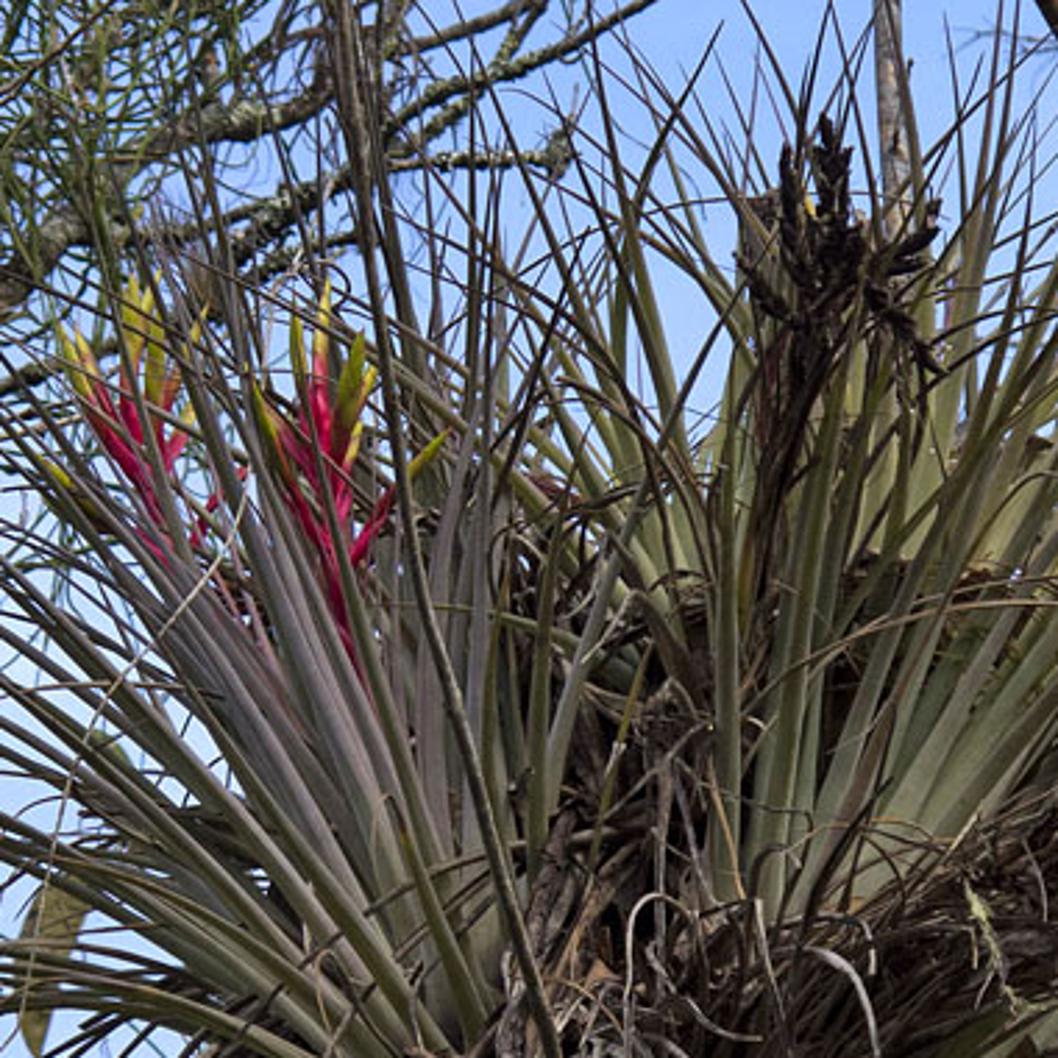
depth of the air plant rosette near [661, 864]: 5.4 ft
the green leaf near [45, 950] major axis length: 0.3 ft
the red bract near [324, 460] longest dimension: 0.6 ft
